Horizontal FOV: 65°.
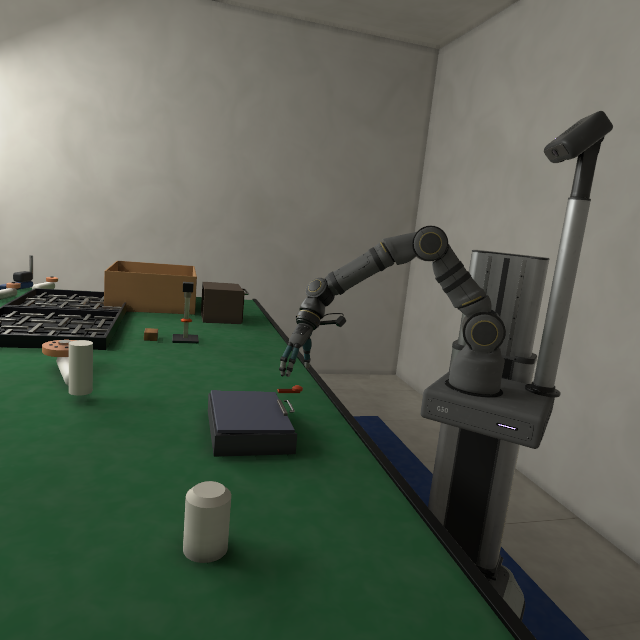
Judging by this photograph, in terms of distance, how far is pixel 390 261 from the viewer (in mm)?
1294

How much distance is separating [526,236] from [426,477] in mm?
1468

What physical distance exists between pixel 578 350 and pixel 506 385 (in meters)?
1.327

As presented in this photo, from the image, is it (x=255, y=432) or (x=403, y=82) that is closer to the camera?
(x=255, y=432)

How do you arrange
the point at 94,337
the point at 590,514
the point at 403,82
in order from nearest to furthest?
the point at 94,337 < the point at 590,514 < the point at 403,82

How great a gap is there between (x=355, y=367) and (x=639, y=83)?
2.832 meters

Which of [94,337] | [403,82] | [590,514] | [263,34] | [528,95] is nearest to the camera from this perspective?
[94,337]

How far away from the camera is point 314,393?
152.9 cm

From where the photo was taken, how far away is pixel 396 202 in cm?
415.7

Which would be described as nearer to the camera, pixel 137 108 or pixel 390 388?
pixel 137 108

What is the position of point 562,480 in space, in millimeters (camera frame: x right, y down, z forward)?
(1225, 811, 2537)

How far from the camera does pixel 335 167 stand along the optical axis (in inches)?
156.05

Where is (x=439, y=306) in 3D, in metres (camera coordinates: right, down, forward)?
(0.904, -0.102, 3.800)

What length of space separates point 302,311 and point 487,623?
31.65 inches

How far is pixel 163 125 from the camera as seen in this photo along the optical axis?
3.581 meters

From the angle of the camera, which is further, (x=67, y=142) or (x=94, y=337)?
(x=67, y=142)

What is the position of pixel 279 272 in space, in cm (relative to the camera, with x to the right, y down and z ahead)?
(-32.4, -38.0, 402.4)

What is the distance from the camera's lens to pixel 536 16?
288.0 cm

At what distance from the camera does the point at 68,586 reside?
26.60 inches

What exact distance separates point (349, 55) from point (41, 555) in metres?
3.926

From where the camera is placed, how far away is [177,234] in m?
3.761

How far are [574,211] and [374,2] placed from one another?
271.4 centimetres

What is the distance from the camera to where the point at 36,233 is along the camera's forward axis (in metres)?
3.515
